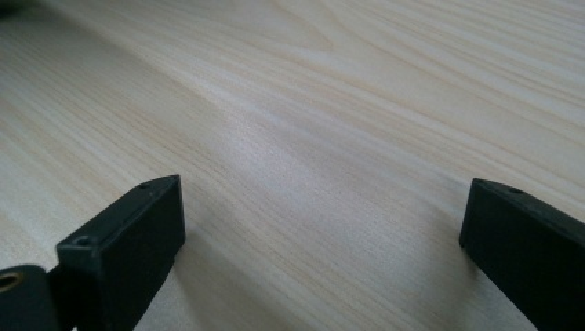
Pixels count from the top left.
is the point at column 467, row 53 closer than 8 cm to the camera
Reply YES or NO. -> NO
Is it the point at column 265, row 153 or the point at column 166, row 61 that's farther from the camera? -> the point at column 166, row 61
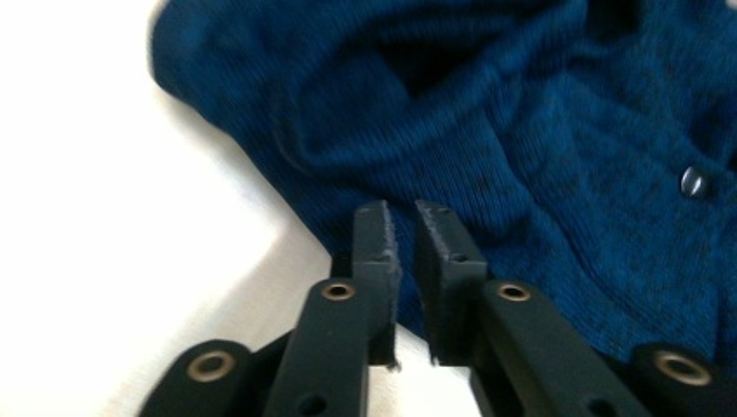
is the point at column 96, row 39 closer than 30 cm to the camera
Reply YES or NO. -> YES
Is it the point at column 710, row 136 or the point at column 440, row 35 that's farther from the camera? -> the point at column 710, row 136
